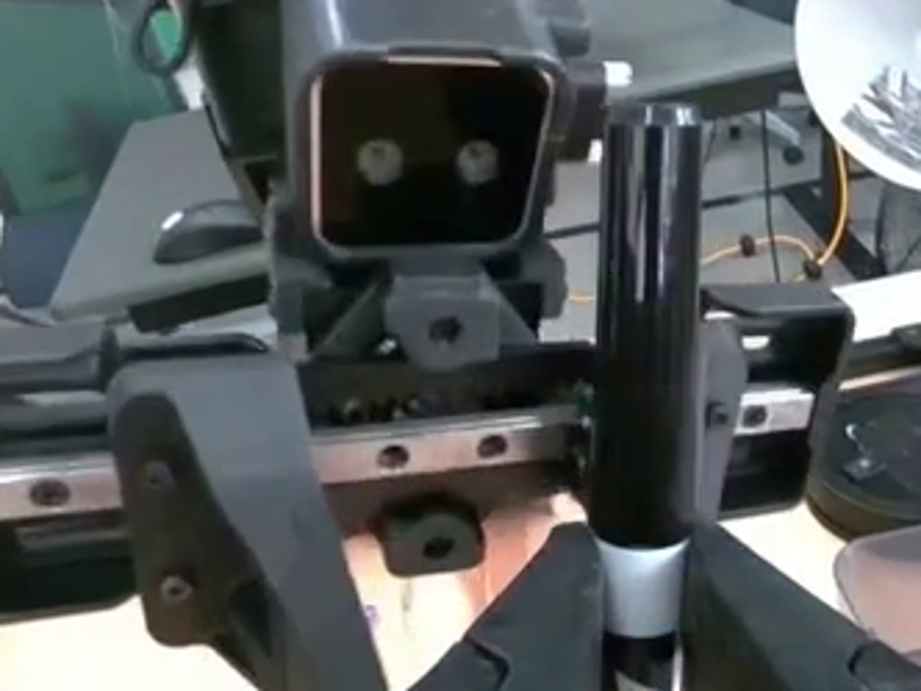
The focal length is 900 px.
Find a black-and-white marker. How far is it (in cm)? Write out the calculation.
Position in the image: (650, 165)
Opposite edges: (590, 502), (693, 507)
Span in pixels = sqrt((693 - 590)^2 + (507 - 502)^2) = 103 px
Real span: about 1.1 cm
Depth = focal length * real span / span in pixels = 900 * 1.1 / 103 = 9.6 cm
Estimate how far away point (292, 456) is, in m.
0.142
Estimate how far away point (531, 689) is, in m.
0.067
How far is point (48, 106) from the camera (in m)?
2.186
